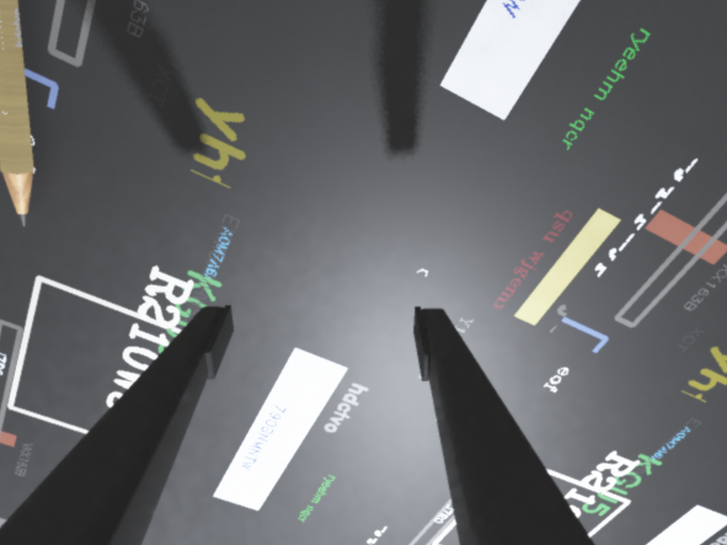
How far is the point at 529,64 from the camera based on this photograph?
158 mm

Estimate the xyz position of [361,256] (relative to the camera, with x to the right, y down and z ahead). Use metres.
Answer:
(-0.001, -0.006, 0.190)

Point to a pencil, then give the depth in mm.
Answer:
(7, 83), 149 mm

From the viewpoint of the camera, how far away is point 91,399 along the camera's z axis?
0.22 meters

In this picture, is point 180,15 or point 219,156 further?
point 219,156

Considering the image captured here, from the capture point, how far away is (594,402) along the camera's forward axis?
0.23 m

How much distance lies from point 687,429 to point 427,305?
141 millimetres

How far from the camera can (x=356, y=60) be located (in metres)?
0.16

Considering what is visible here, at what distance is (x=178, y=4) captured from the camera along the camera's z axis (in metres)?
0.15

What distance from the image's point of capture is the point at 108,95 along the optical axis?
0.526ft

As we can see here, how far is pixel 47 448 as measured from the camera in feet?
0.79

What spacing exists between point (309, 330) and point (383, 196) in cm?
6.5

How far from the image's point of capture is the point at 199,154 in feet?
0.56

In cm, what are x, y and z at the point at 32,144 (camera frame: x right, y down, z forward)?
(-11.2, -4.3, 16.8)

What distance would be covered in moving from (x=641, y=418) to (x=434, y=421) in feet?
0.31

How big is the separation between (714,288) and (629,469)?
0.336 feet

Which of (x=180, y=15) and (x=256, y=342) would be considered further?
(x=256, y=342)
